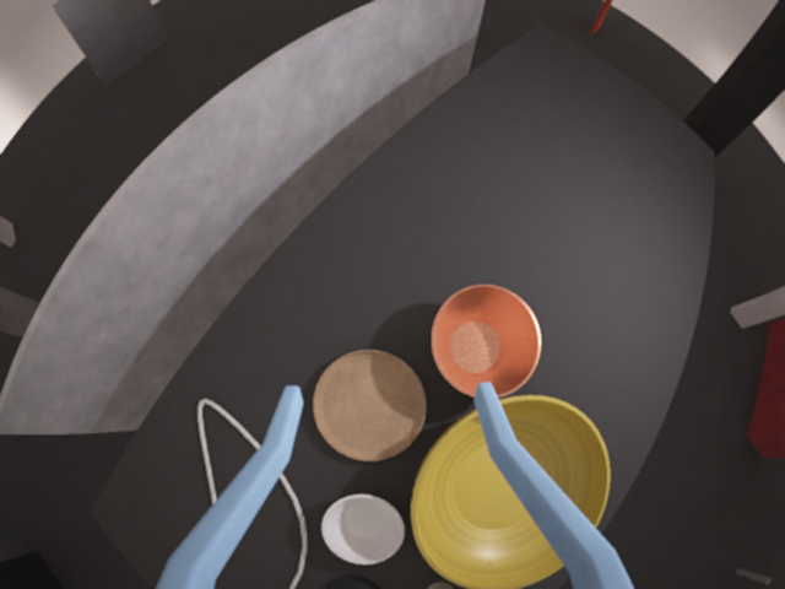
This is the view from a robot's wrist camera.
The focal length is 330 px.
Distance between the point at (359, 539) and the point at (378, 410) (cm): 17.1
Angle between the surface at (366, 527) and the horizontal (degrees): 0
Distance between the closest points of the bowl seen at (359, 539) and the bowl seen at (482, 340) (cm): 15.1
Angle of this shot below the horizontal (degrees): 74
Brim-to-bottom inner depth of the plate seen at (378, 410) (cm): 1.0
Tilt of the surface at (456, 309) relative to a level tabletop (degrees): 62
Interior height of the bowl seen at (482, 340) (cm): 5.5
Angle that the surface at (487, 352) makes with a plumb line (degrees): 90
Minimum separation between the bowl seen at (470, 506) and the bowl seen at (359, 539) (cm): 1.5
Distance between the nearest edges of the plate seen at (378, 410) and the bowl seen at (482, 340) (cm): 3.6
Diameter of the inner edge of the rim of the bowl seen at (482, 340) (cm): 12.2
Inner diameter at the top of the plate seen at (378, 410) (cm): 13.0
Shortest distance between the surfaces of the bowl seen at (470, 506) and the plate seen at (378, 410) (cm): 3.0
